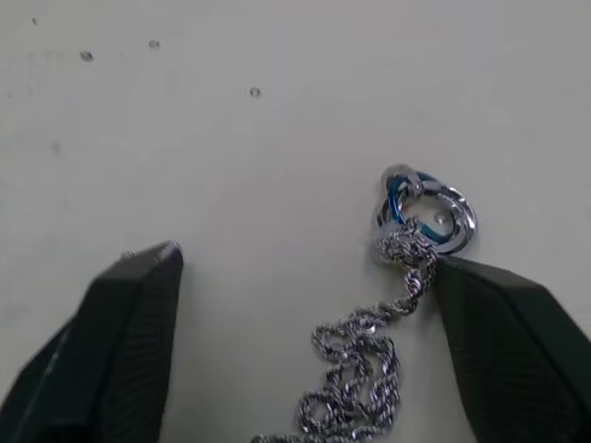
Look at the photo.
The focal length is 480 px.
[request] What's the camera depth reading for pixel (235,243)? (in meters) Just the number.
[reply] 0.110
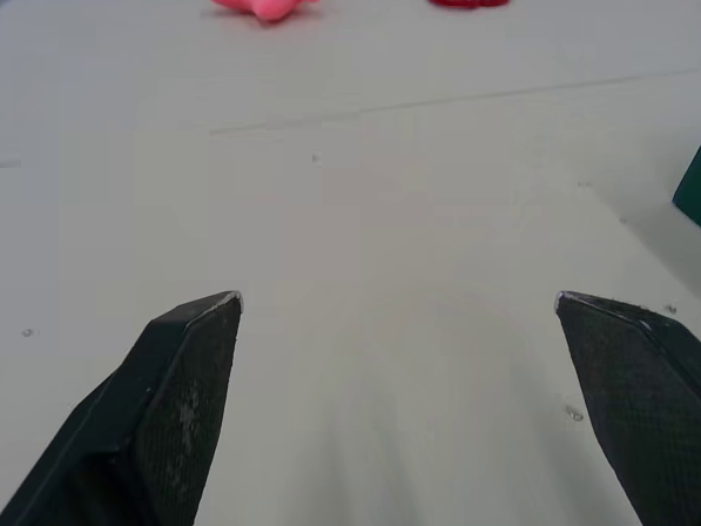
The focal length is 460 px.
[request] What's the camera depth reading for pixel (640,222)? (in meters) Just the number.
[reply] 0.232
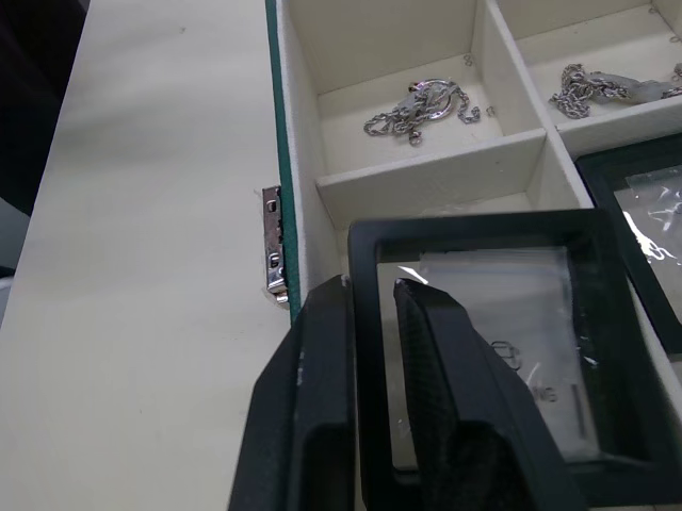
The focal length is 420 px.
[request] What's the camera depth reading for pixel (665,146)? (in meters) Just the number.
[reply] 0.133
